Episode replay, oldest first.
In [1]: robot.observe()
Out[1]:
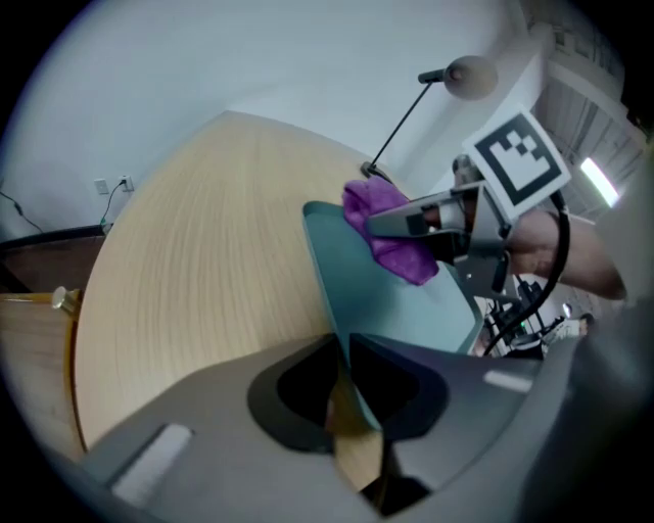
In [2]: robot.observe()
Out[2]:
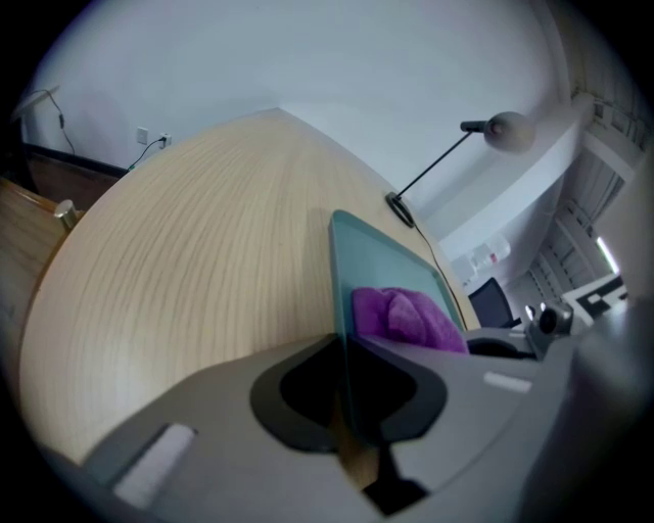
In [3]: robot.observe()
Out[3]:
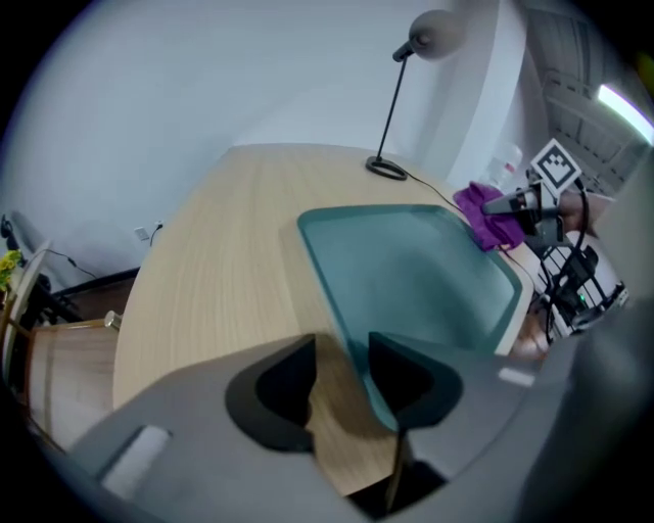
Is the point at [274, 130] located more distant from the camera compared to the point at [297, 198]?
Yes.
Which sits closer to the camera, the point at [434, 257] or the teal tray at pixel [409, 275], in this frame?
The teal tray at pixel [409, 275].
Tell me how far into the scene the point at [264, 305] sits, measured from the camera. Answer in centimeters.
10.9cm.
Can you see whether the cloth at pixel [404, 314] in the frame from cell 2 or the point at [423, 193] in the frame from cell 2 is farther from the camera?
The point at [423, 193] in the frame from cell 2.
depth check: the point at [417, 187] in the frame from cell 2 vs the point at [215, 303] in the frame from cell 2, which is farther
The point at [417, 187] in the frame from cell 2.
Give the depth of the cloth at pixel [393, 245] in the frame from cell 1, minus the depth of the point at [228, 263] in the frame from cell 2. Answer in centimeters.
7.1cm.
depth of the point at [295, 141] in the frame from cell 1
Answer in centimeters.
38.3cm.
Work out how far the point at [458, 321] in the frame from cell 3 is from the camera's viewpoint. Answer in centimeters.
13.0cm.
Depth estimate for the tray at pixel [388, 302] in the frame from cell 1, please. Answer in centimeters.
15.8cm.
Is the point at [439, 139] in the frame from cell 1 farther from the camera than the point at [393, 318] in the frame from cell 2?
Yes.
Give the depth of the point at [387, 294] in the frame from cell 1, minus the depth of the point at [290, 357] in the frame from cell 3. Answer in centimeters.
9.3cm.
